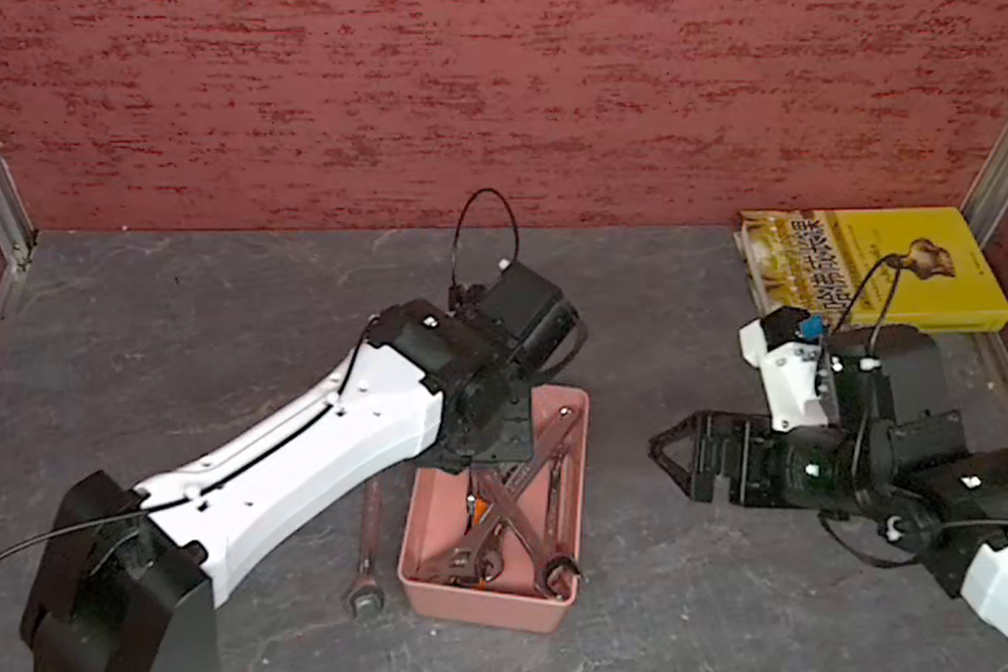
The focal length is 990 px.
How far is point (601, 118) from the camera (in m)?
1.132
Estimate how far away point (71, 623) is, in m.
0.508
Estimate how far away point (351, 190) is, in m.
1.214
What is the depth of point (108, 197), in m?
1.228
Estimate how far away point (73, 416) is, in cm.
106.5
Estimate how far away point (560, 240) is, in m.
1.242
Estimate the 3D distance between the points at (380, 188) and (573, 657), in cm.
60.1
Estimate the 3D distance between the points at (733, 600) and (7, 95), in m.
0.941
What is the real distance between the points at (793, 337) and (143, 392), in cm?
69.9
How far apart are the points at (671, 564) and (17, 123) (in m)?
0.871
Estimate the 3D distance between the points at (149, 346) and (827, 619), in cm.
76.7
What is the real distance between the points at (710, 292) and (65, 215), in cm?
80.5
